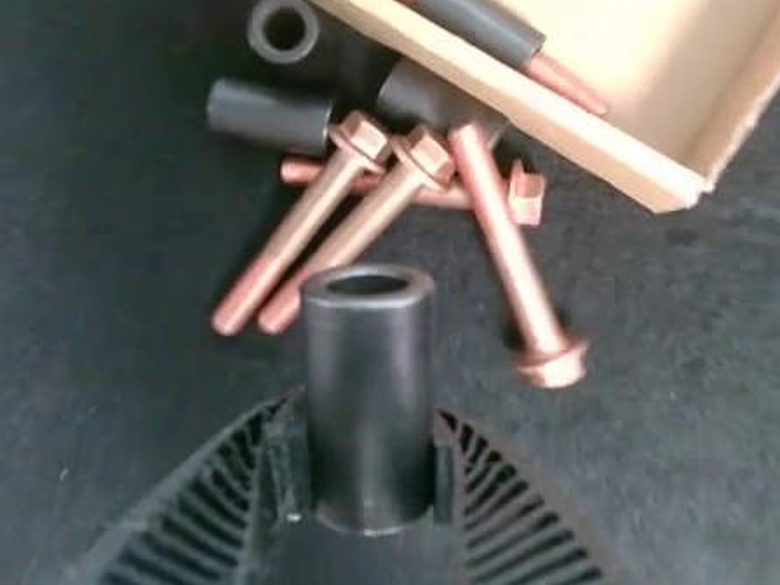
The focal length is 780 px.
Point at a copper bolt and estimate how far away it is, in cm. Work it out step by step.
Position in the image: (363, 143)
Edge pixels: (244, 324), (374, 122)
Span in the image = √((374 - 244)² + (324 - 122)²) = 240 px
Actual span ≈ 7.2 cm
Depth = focal length × actual span / span in the image = 780 × 7.2 / 240 = 23.4 cm
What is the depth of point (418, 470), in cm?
12.4
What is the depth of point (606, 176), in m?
0.215
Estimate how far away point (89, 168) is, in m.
0.242
